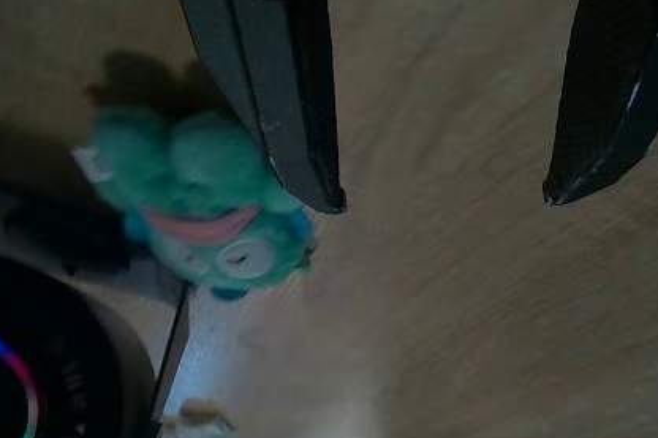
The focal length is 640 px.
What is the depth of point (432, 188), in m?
0.260
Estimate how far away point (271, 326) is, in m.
0.400
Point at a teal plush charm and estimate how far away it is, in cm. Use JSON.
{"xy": [195, 188], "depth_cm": 23.0}
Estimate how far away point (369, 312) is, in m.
0.366
